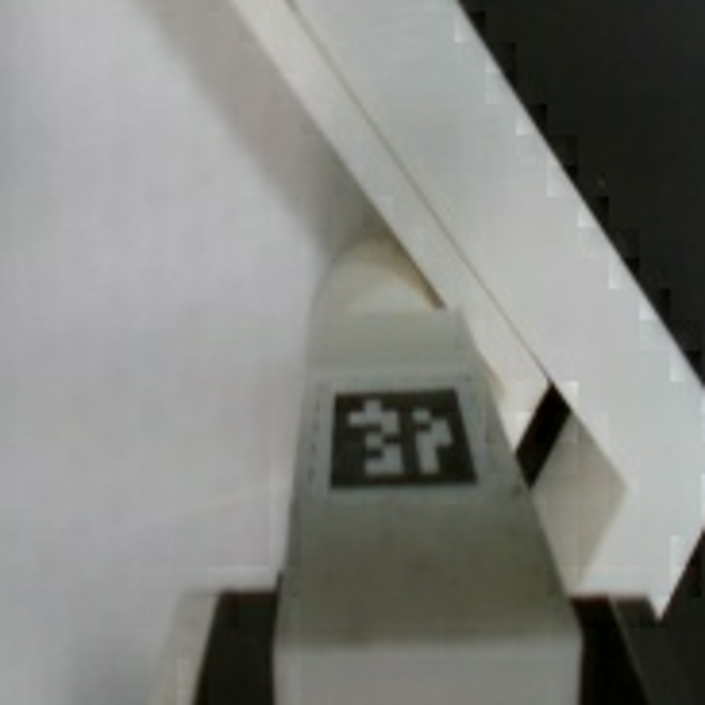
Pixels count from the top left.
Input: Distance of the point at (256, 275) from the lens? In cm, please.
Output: About 15.5 centimetres.
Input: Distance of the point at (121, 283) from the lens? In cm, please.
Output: About 15.3 centimetres.
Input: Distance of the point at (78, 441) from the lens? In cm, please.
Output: About 15.9 centimetres.
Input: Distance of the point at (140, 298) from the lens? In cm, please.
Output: About 15.4 centimetres.
